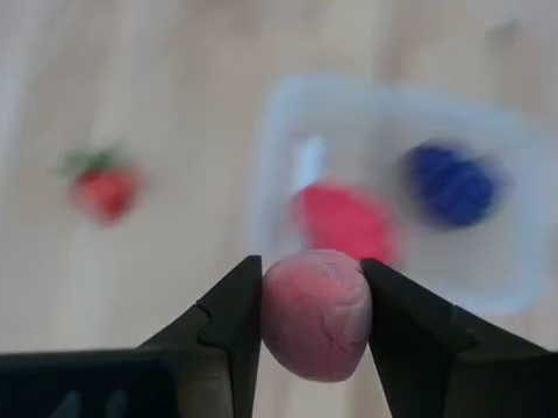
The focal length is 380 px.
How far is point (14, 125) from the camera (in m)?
0.23
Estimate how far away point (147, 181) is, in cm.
24.2
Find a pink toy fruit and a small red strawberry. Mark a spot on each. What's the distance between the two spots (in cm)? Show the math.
Pink toy fruit: at (317, 314), depth ~ 8.5 cm
Small red strawberry: at (106, 179), depth ~ 21.2 cm
Gap in the image plane ~ 11.6 cm
Depth gap = 21.2 - 8.5 = 12.7 cm
Straight-line distance = sqrt(gap in the image plane**2 + depth gap**2) = sqrt(11.6**2 + 12.7**2) = 17.2 cm
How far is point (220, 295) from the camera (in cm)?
8.0
